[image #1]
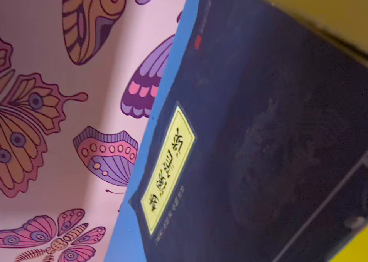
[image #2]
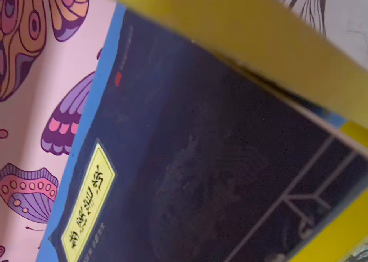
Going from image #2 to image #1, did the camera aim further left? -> Yes.
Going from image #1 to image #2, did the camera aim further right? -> Yes.
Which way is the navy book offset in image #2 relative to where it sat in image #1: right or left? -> Left.
